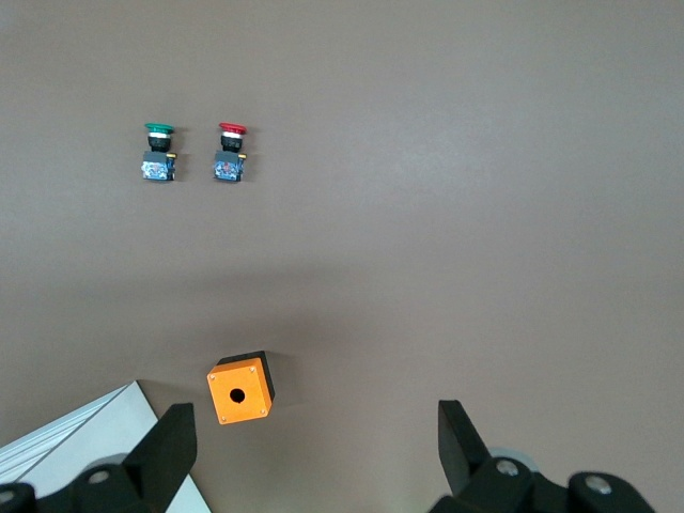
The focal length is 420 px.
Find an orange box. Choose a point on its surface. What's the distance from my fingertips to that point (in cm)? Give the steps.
Where the fingertips would meet: pixel (317, 408), depth ≈ 16.4 cm
Orange box: pixel (241, 384), depth ≈ 58.5 cm
Forward = object depth - fingertip depth = 58.5 - 16.4 = 42.1 cm
Right of the fingertips ≈ -13.6 cm
Down from the fingertips ≈ 11.9 cm
Distance = √(forward² + right² + down²) = √(42.1² + (-13.6)² + 11.9²) = 45.8 cm
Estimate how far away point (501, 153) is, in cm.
59.7
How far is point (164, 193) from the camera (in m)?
0.614
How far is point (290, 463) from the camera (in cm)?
66.9
